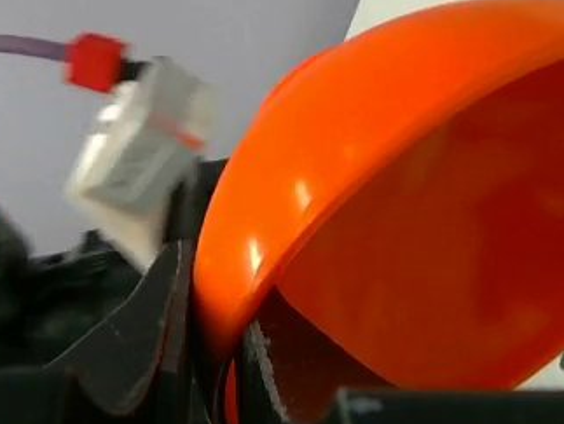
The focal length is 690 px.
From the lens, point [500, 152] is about 6.5 inches away.
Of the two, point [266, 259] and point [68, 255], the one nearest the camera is point [266, 259].
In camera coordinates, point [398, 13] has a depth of 20.4 inches.
